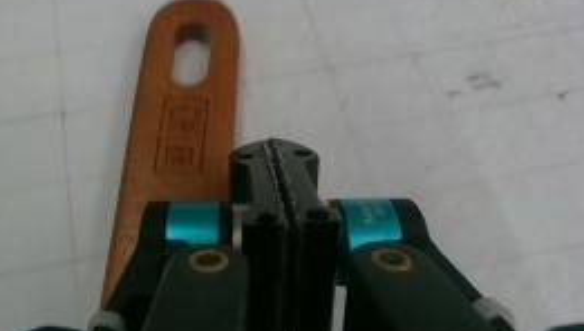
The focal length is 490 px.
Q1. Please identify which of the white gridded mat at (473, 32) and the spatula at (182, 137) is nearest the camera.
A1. That's the spatula.

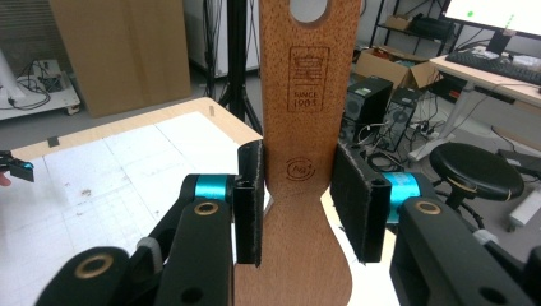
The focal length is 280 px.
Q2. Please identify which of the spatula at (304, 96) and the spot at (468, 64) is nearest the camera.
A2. That's the spatula at (304, 96).

